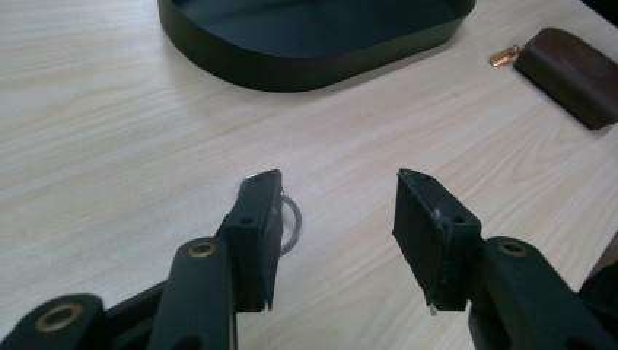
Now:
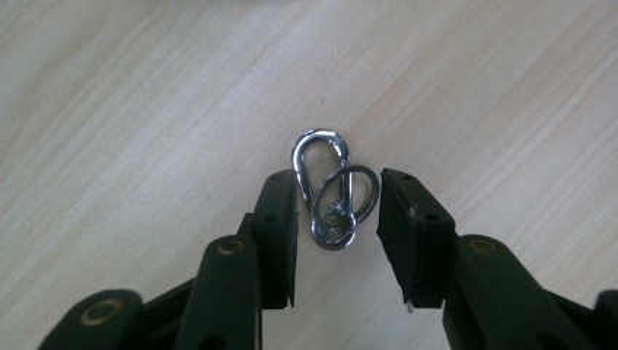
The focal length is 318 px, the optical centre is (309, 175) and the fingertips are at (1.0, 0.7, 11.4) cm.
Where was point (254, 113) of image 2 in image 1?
[211, 160]
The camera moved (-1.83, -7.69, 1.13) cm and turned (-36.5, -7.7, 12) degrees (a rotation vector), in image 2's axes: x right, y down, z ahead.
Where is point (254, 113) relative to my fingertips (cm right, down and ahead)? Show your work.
Match in image 1: (211, 160)
Lens distortion: small
Without the rotation = (211, 160) rotated by (36.5, 7.7, -12) degrees = (213, -53)
Disparity in y = -53 - 113 = -166 px
Pixels from centre = -53 - 175 = -228 px
Depth = (focal length * move down - pixels from centre * move ahead) / disparity = (318 * (-7.69) - (-228) * 1.13) / (-166) = (-2445.42 - (-257.64)) / (-166) = -2187.78 / (-166) = 13.2 cm
Right of the camera = (x - centre x) * depth / focal length = (254 - 309) * 13.2 / 318 = -2.3 cm
Down from the camera = (y - centre y) * depth / focal length = (113 - 175) * 13.2 / 318 = -2.6 cm
From the fingertips = (right, down, depth) - fingertips = (-2.3, -2.6, 13.2) - (1.0, 0.7, 11.4) = (-3.3, -3.3, 1.8) cm
Between the fingers? no
